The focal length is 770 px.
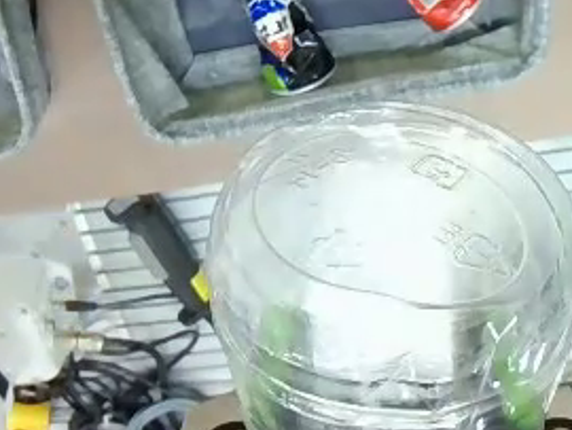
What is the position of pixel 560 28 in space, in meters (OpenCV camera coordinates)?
(0.212, -0.143, 0.556)

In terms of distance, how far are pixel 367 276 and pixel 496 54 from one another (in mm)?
455

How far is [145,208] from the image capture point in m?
0.802

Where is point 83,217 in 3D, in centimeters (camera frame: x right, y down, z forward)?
(-22.2, 0.4, 82.1)

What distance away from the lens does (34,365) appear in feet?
2.720

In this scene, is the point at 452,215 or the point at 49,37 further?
the point at 49,37

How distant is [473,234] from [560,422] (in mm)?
34

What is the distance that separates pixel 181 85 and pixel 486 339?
491 millimetres

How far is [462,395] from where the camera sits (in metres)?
0.093

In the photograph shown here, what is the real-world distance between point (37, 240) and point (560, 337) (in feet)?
2.663

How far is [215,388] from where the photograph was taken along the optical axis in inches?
40.42

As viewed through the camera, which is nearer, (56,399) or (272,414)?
(272,414)

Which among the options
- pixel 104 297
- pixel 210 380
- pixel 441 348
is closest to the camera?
pixel 441 348

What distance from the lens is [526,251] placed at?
0.333ft

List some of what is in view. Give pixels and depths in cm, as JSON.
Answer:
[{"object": "cup", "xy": [395, 236], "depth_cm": 10.3}]

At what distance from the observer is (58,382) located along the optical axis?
3.252 feet

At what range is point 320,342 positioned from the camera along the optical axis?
96 millimetres

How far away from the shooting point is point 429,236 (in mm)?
103
